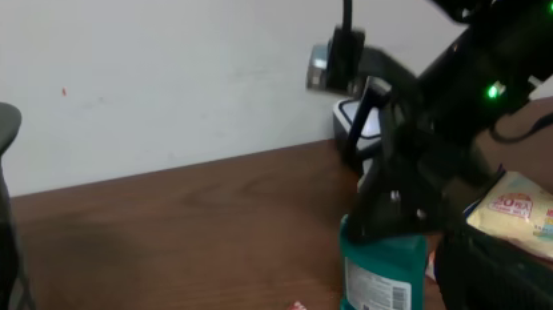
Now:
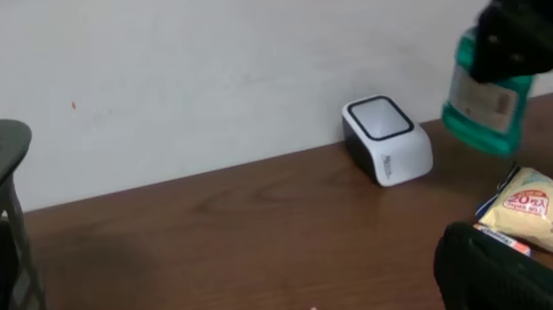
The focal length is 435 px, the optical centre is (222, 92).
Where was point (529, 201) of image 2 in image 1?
[514, 204]
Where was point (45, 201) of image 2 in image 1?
[33, 187]
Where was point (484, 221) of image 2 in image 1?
[469, 222]
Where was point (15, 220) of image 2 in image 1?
[2, 205]
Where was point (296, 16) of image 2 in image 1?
[291, 12]
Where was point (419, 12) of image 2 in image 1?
[413, 13]
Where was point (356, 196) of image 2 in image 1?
[343, 193]
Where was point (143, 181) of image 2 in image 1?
[131, 171]
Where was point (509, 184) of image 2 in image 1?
[495, 186]
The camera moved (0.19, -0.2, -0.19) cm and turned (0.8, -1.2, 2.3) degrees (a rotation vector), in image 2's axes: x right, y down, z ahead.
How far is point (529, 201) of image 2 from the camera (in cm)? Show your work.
Match in image 1: (514, 204)
Lens distortion: small
Without the rotation = (514, 204) rotated by (-0.8, 1.2, -2.3) degrees = (533, 200)
Parallax in x = 533 − 529 = 4 px, too small to triangulate
Depth ≈ 44.5 cm
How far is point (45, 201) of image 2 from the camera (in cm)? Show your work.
Match in image 1: (33, 187)
Lens distortion: small
Without the rotation = (33, 187) rotated by (-0.8, 1.2, -2.3) degrees = (47, 200)
Parallax in x = 47 − 45 = 2 px, too small to triangulate
Depth ≈ 72.3 cm
